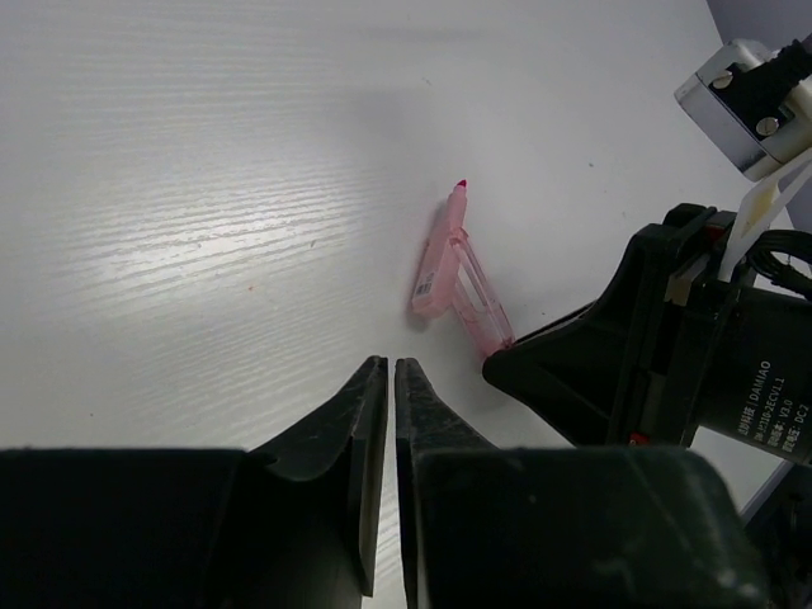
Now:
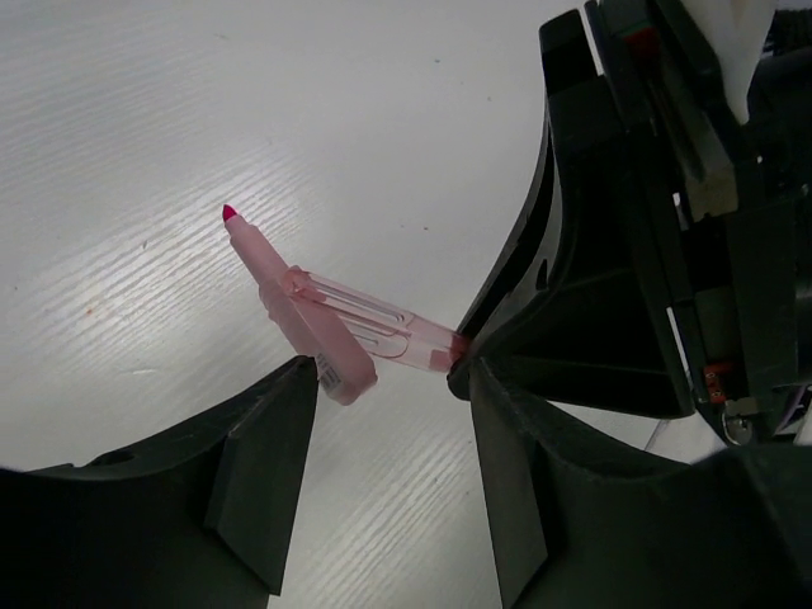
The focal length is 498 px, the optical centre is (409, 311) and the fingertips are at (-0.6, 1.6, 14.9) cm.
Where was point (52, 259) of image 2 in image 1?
[235, 229]
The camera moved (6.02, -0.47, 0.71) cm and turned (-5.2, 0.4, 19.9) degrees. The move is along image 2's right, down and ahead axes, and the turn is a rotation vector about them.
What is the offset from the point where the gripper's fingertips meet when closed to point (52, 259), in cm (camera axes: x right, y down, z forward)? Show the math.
In image 1: (235, 229)
Lens distortion: small
Without the rotation = (235, 229) rotated by (5.2, -0.4, -19.9) degrees = (203, 249)
Parallax in x = 203 - 52 = 151 px
Pixels from centre = 203 - 409 = -206 px
Depth = (focal length × move right - pixels from centre × move ahead) / parallax = (498 × 6.02 - (-206) × 0.71) / 151 = (2997.96 - (-146.26)) / 151 = 3144.22 / 151 = 20.8 cm
Right of the camera ≈ -15.1 cm
Down from the camera ≈ -2.2 cm
From the fingertips = (right, down, depth) - fingertips = (-15.1, -2.2, 20.8) - (-0.6, 1.6, 14.9) = (-14.5, -3.8, 5.9) cm
Between the fingers? no
